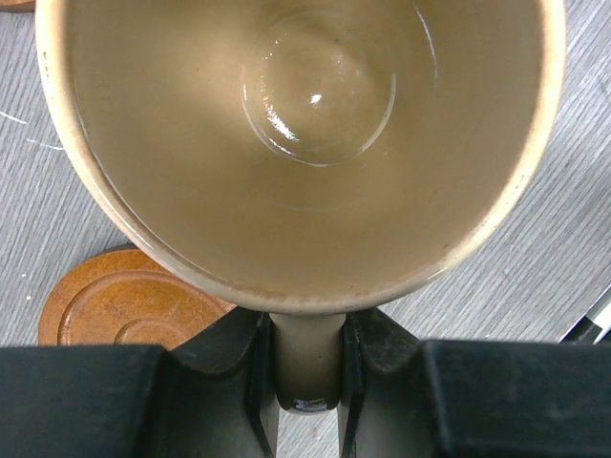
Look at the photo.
- Which of pixel (x=122, y=108) and the beige cup @ (x=305, y=143) is the camera farther from?
- That's the beige cup @ (x=305, y=143).
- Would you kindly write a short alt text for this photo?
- A robot gripper holds a beige cup above a grey wood-grain surface with a round brown coaster on it.
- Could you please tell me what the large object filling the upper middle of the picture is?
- It is a beige cup, seen from above.
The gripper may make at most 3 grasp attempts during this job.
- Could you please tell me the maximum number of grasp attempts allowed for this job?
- At most 3 grasp attempts are allowed.
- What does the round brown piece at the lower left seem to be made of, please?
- Wood
